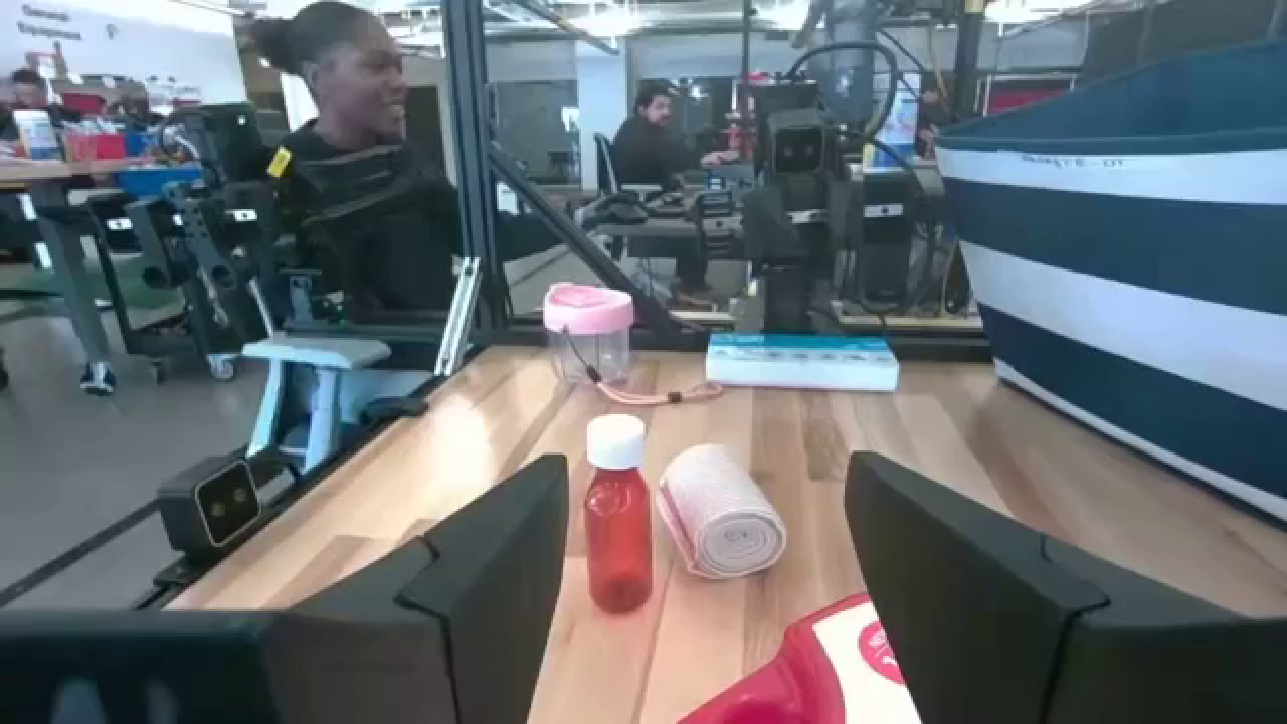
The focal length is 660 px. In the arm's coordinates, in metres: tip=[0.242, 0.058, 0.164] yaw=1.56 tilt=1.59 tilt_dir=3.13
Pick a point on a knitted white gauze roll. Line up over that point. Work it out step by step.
Knitted white gauze roll: pixel (720, 519)
Going straight down, the gripper lands: below the image
Error right in the image ≈ 0.034 m
Error up in the image ≈ 0.220 m
Image right, in the arm's axes = (cos(yaw), sin(yaw)) = (cos(1.56), sin(1.56)) = (0.011, 1.000)
Image up, in the arm's axes = (-sin(yaw), cos(yaw)) = (-1.000, 0.011)
Move = error right × image right + error up × image up = 0.034 × (0.011, 1.000) + 0.220 × (-1.000, 0.011) = (-0.220, 0.036) m
Goal = tip + move = (0.242, 0.058) + (-0.220, 0.036) = (0.022, 0.094) m
Distance to move = √((-0.220)² + 0.036²) = 0.223 m
Lined up before moving (within 0.02 m)? 0.223 ≥ 0.02, so no
